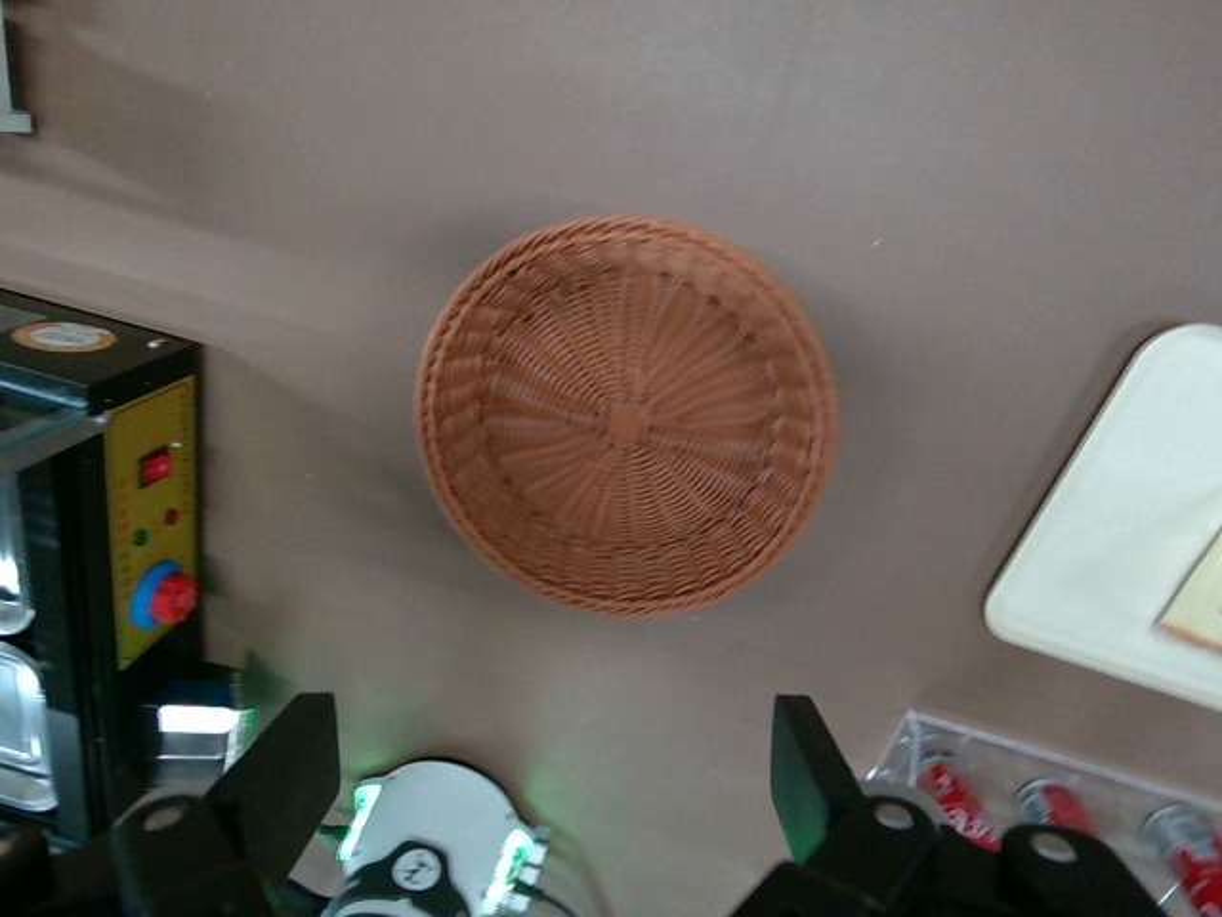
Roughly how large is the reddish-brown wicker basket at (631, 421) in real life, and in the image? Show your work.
Real size ~ 28.9 cm
Edge pixels: (439, 319), (814, 507)
Size in the image = sqrt((814 - 439)**2 + (507 - 319)**2) = 419 px
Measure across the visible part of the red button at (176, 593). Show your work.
Real size ~ 4.2 cm
Edge pixels: (162, 623), (186, 575)
Size in the image = sqrt((186 - 162)**2 + (623 - 575)**2) = 54 px
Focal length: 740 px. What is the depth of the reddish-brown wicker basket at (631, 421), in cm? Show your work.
Distance = focal length * real size / size in the image = 740 * 28.9 / 419 = 51.0 cm
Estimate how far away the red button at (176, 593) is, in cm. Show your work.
Distance = focal length * real size / size in the image = 740 * 4.2 / 54 = 57.6 cm
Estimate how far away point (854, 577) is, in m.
0.598
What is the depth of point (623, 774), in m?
0.716
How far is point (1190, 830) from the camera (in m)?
0.634
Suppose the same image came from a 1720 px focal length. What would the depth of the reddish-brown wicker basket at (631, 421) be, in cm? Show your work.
Distance = focal length * real size / size in the image = 1720 * 28.9 / 419 = 118.6 cm
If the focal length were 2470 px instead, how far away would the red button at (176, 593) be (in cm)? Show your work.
Distance = focal length * real size / size in the image = 2470 * 4.2 / 54 = 192.1 cm
